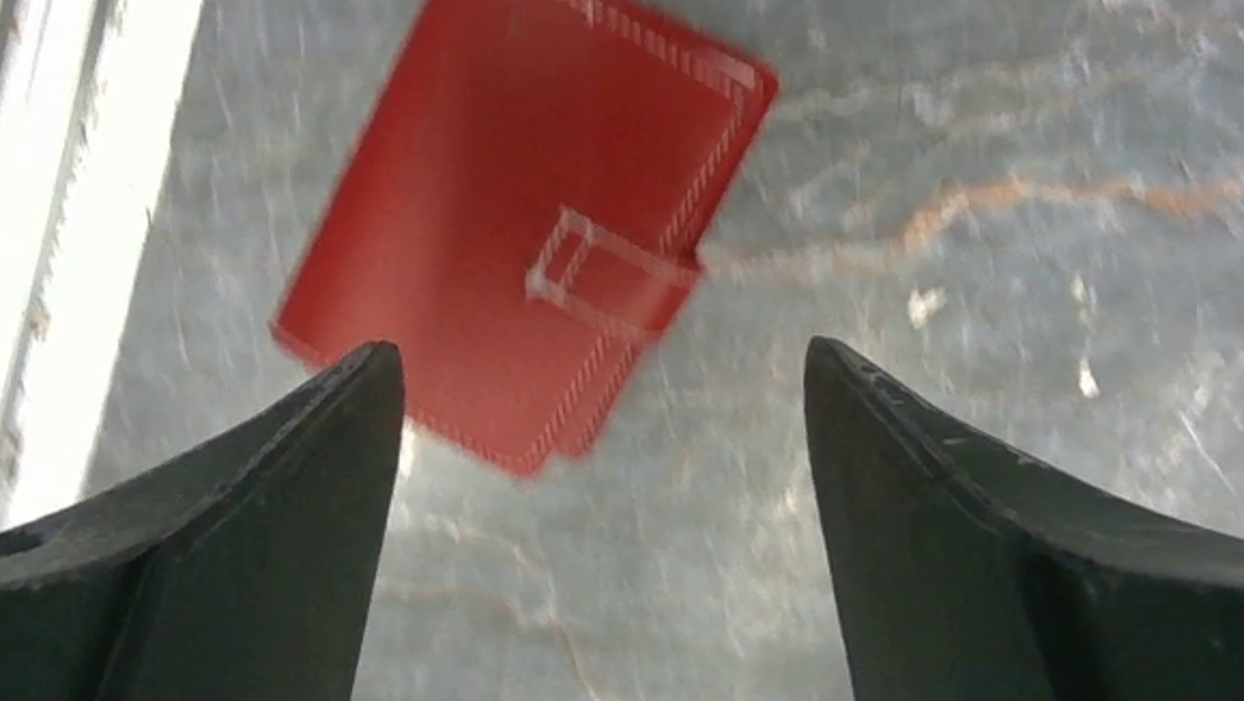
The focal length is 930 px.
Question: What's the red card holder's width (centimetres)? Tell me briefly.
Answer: It's about 8.0 cm across.

